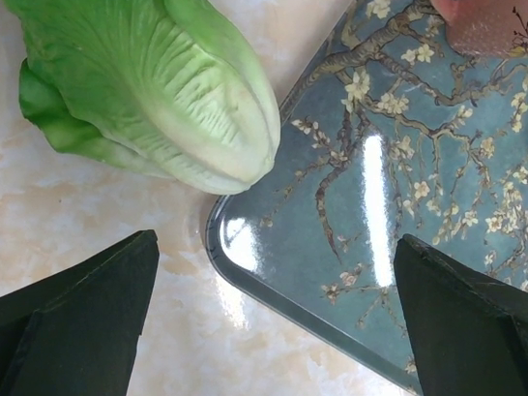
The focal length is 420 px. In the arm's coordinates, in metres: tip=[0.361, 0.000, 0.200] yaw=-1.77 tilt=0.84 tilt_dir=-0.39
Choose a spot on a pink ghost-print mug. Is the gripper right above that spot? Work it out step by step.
Pink ghost-print mug: pixel (511, 7)
Where the gripper would land: (224, 206)
Error right in the image ≈ 0.173 m
Error up in the image ≈ 0.131 m
Image right, in the arm's axes = (cos(yaw), sin(yaw)) = (cos(-1.77), sin(-1.77)) = (-0.198, -0.980)
Image up, in the arm's axes = (-sin(yaw), cos(yaw)) = (0.980, -0.198)
Move = error right × image right + error up × image up = 0.173 × (-0.198, -0.980) + 0.131 × (0.980, -0.198) = (0.094, -0.195) m
Target = tip + move = (0.361, 0.000) + (0.094, -0.195) = (0.455, -0.195) m
Distance to move = √(0.094² + (-0.195)²) = 0.216 m
Lined up (within 0.02 m)? 0.216 ≥ 0.02, so no
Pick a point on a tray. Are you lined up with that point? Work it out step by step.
Tray: pixel (428, 132)
Where the gripper would land: (224, 206)
Error right in the image ≈ 0.173 m
Error up in the image ≈ 0.061 m
Image right, in the arm's axes = (cos(yaw), sin(yaw)) = (cos(-1.77), sin(-1.77)) = (-0.198, -0.980)
Image up, in the arm's axes = (-sin(yaw), cos(yaw)) = (0.980, -0.198)
Move = error right × image right + error up × image up = 0.173 × (-0.198, -0.980) + 0.061 × (0.980, -0.198) = (0.026, -0.182) m
Target = tip + move = (0.361, 0.000) + (0.026, -0.182) = (0.387, -0.182) m
Distance to move = √(0.026² + (-0.182)²) = 0.184 m
Lined up (within 0.02 m)? 0.184 ≥ 0.02, so no
